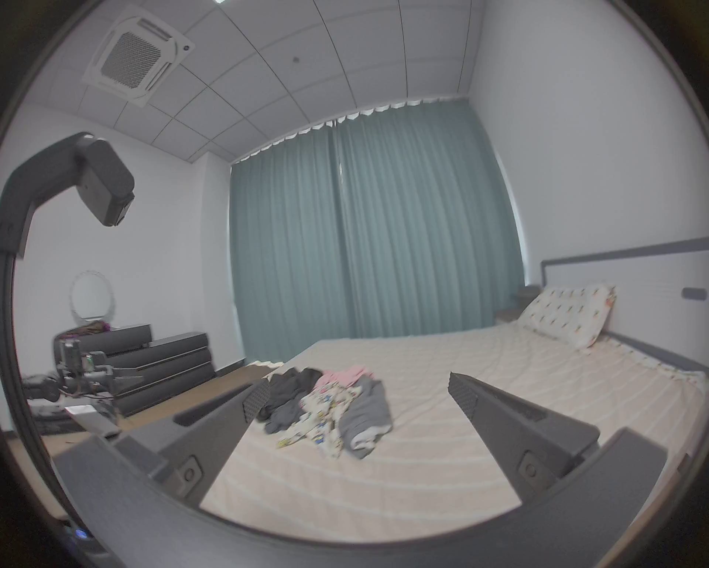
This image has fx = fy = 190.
**If you measured from the camera, would the spot at (188, 346) or the spot at (342, 425) be closer?
1) the spot at (342, 425) 2) the spot at (188, 346)**
1) the spot at (342, 425)

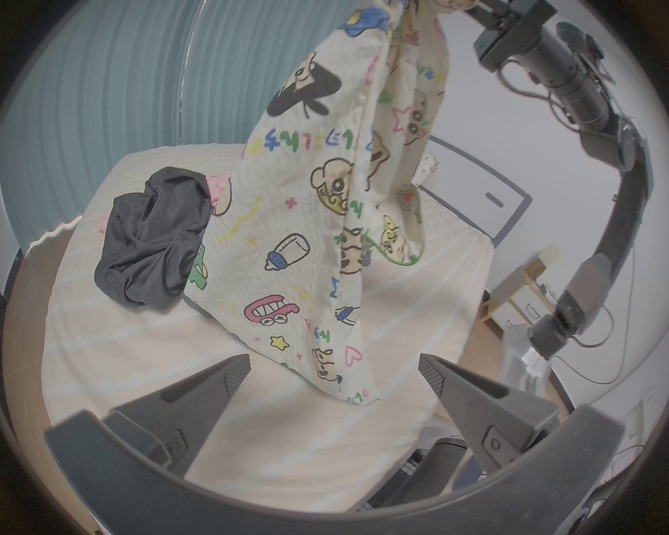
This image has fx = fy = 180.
**If you measured from the camera, would the spot at (379, 283) or the spot at (326, 433) be closer?
1) the spot at (379, 283) 2) the spot at (326, 433)**
2) the spot at (326, 433)

